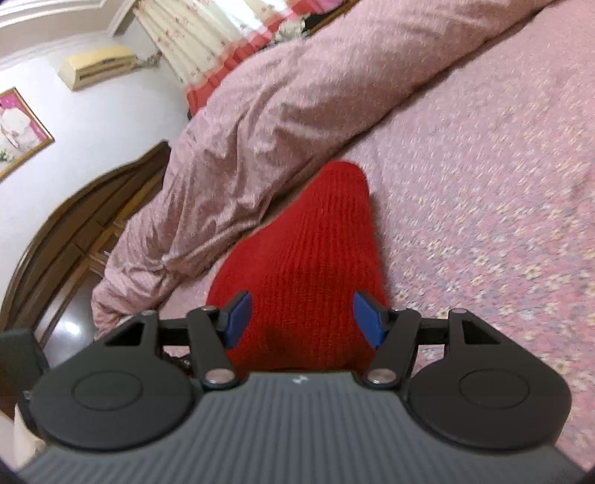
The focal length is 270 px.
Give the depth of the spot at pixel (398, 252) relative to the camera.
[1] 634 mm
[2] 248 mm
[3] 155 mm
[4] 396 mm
2
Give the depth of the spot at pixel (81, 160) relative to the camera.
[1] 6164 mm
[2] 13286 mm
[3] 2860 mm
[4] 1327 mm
4
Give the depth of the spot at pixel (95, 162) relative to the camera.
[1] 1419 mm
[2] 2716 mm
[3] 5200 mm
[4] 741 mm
1
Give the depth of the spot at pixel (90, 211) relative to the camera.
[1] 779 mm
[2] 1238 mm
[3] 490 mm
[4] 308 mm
2
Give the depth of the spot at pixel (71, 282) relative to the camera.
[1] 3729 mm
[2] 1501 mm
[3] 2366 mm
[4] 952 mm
4
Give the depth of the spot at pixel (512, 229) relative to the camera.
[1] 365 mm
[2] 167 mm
2
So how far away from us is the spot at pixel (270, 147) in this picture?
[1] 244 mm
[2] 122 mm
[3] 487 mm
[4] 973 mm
3
